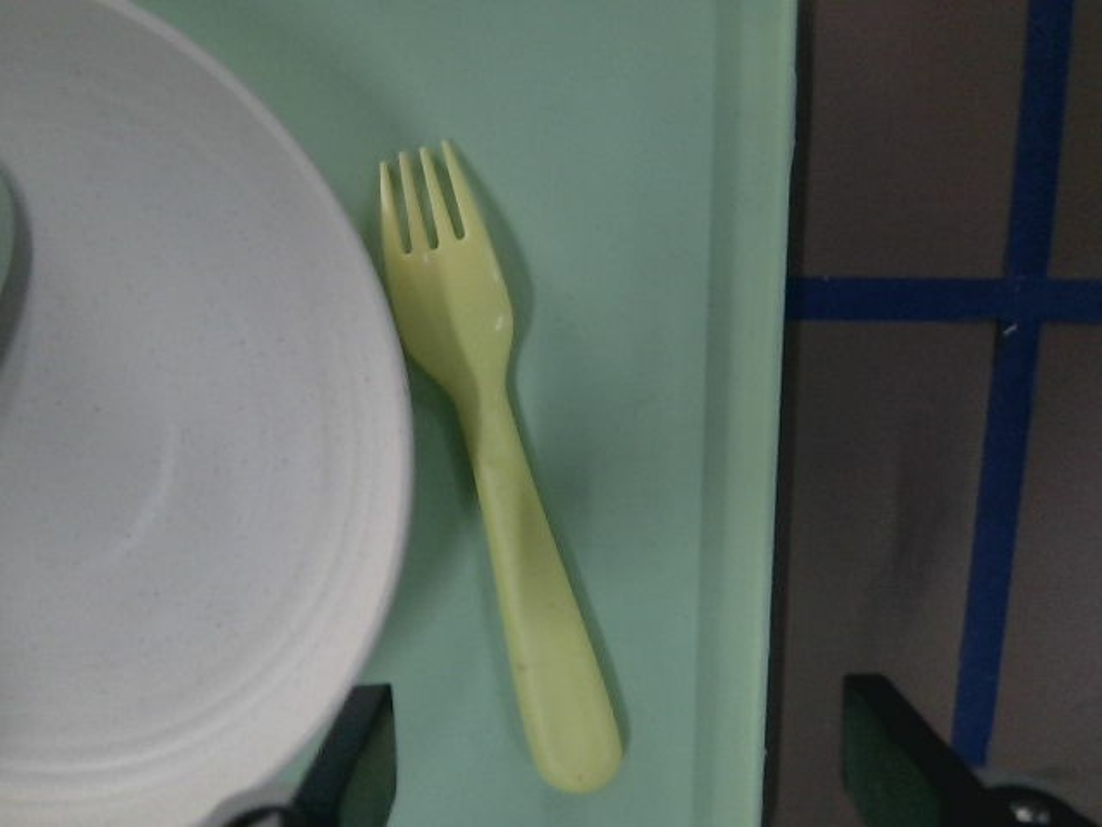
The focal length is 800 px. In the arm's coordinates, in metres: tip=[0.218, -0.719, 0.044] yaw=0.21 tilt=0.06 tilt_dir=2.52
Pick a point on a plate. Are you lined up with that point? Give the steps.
Plate: pixel (204, 400)
Spot straight below the gripper: (610, 643)
Gap right in the picture ≈ -0.094 m
Gap up in the picture ≈ 0.062 m
Picture right, in the arm's axes = (cos(yaw), sin(yaw)) = (cos(0.21), sin(0.21)) = (0.978, 0.208)
Picture up, in the arm's axes = (-sin(yaw), cos(yaw)) = (-0.208, 0.978)
Move = gap right * picture right + gap up * picture up = -0.094 * (0.978, 0.208) + 0.062 * (-0.208, 0.978) = (-0.105, 0.041) m
Goal = tip + move = (0.218, -0.719) + (-0.105, 0.041) = (0.113, -0.678) m
Length of the move = sqrt((-0.105)^2 + 0.041^2) = 0.113 m
Lined up (within 0.02 m)? 0.113 >= 0.02, so no
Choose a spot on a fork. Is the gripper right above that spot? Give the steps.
Fork: pixel (453, 310)
Spot straight below the gripper: (610, 643)
Gap right in the picture ≈ -0.034 m
Gap up in the picture ≈ 0.081 m
Picture right, in the arm's axes = (cos(yaw), sin(yaw)) = (cos(0.21), sin(0.21)) = (0.978, 0.208)
Picture up, in the arm's axes = (-sin(yaw), cos(yaw)) = (-0.208, 0.978)
Move = gap right * picture right + gap up * picture up = -0.034 * (0.978, 0.208) + 0.081 * (-0.208, 0.978) = (-0.050, 0.072) m
Goal = tip + move = (0.218, -0.719) + (-0.050, 0.072) = (0.168, -0.647) m
Length of the move = sqrt((-0.050)^2 + 0.072^2) = 0.088 m
Lined up (within 0.02 m)? 0.088 >= 0.02, so no
